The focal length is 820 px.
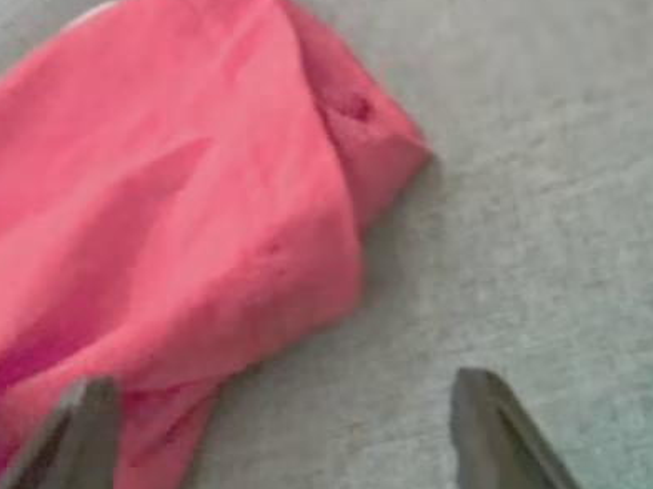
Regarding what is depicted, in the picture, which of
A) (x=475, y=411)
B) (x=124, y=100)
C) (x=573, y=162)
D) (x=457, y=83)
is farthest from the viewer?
(x=124, y=100)

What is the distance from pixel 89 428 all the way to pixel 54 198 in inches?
4.45

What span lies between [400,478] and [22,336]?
0.254 feet

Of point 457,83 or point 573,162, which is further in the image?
point 457,83

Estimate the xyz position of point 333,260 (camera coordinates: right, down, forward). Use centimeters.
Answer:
(0.1, 0.3, 13.3)

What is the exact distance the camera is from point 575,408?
0.376 ft

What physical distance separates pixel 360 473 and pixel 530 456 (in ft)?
0.148

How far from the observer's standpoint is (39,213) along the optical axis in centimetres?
19.3

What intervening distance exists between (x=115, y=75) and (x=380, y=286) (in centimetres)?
9.8

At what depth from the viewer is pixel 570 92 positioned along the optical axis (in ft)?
0.484

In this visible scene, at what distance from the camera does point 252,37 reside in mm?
185

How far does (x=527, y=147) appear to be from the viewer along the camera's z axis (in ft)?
0.476

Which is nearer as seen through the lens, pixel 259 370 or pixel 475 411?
pixel 475 411

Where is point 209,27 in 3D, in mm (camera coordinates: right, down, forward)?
(-28, -50, 196)

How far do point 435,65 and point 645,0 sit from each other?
0.131 feet

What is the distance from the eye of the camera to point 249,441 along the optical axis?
0.141 metres

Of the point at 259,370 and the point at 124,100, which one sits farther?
the point at 124,100

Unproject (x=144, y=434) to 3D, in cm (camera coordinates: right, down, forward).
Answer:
(-3.2, 3.3, 13.9)

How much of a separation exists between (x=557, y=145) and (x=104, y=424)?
0.088 metres

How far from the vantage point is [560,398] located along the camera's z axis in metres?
0.116

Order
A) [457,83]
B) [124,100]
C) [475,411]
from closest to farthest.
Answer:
1. [475,411]
2. [457,83]
3. [124,100]

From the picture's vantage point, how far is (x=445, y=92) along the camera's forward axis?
165 millimetres

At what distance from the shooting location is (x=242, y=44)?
186mm
